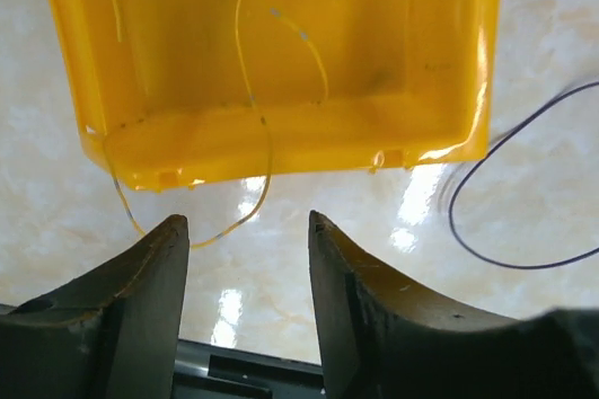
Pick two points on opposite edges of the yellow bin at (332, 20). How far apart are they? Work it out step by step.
Actual span ~ 17.6 cm
Edges: (61, 43), (494, 43)
Span in pixels = 494 - 61 = 433 px
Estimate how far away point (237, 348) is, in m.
0.305
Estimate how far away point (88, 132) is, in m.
0.211
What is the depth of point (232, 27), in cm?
22.7
